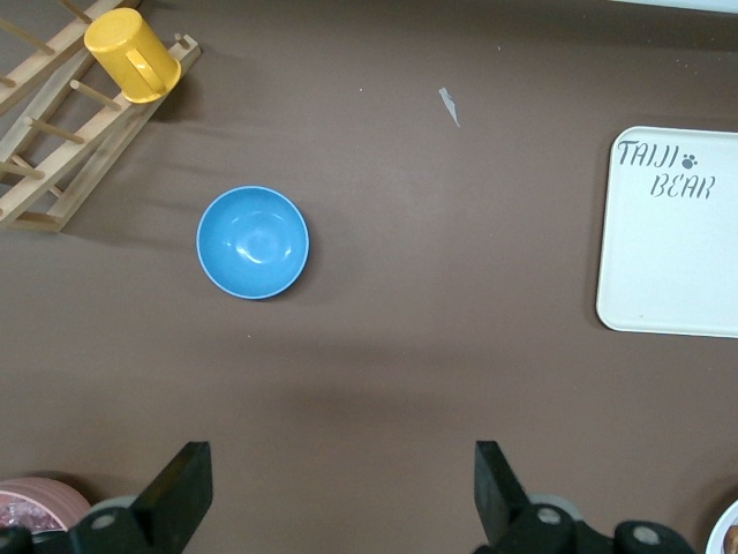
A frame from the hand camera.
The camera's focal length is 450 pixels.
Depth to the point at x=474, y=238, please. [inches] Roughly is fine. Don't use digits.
twenty-three inches
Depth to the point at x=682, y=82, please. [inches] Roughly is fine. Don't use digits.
twenty-three inches
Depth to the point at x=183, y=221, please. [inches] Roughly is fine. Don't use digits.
twenty-three inches
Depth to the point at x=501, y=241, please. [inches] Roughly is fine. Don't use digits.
twenty-three inches
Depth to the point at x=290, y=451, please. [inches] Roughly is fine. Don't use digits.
twenty-four inches
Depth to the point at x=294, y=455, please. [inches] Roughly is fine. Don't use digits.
twenty-four inches
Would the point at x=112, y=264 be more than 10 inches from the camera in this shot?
yes
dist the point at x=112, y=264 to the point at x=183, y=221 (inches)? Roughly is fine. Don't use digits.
four inches
